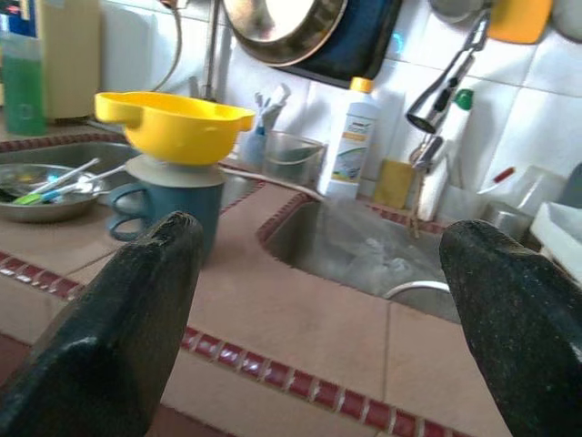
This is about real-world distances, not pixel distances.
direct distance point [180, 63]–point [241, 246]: 0.570 m
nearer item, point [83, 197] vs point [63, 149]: Point [83, 197]
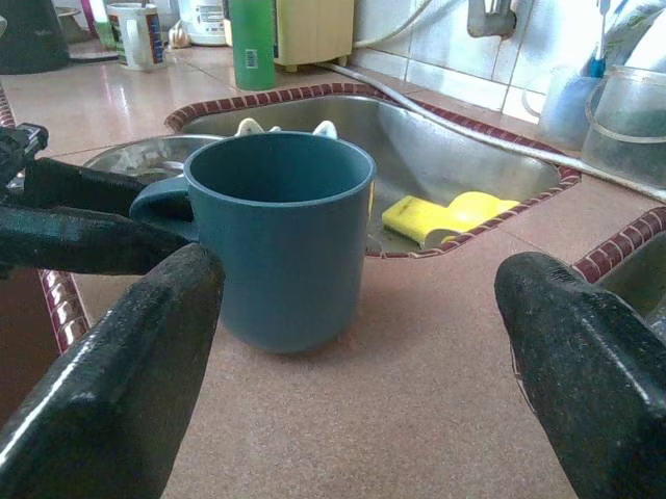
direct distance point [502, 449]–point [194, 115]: 0.524 m
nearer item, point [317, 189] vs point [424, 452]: Point [424, 452]
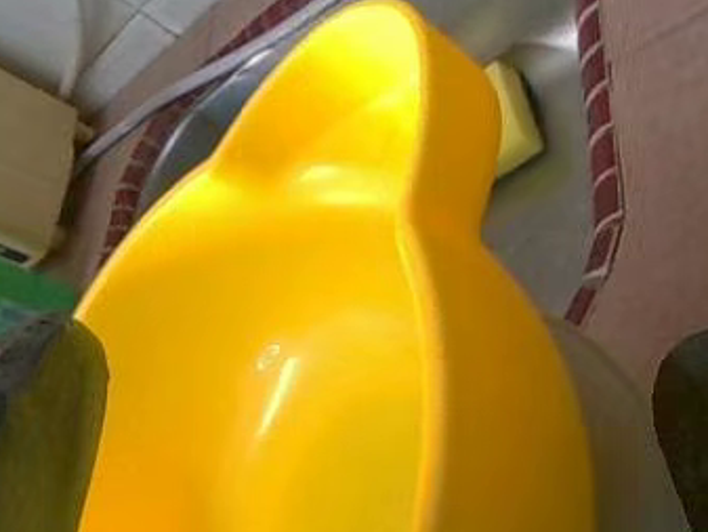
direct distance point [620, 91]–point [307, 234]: 0.200 m
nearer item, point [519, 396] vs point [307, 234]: Point [519, 396]
